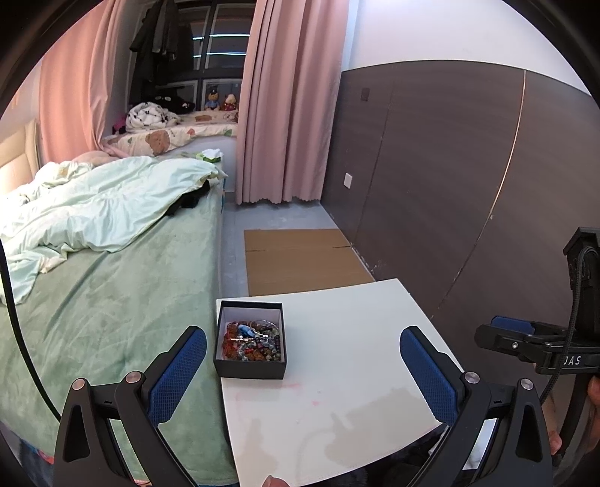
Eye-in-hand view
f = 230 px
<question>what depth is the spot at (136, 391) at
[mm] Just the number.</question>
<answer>54</answer>
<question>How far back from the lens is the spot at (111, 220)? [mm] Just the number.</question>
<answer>550</answer>
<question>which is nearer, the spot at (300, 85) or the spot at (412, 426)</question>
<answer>spot at (412, 426)</answer>
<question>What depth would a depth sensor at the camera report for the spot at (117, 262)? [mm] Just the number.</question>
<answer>472</answer>
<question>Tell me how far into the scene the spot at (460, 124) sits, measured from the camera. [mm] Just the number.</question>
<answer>593</answer>
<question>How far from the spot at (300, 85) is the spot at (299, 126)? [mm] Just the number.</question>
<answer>311</answer>
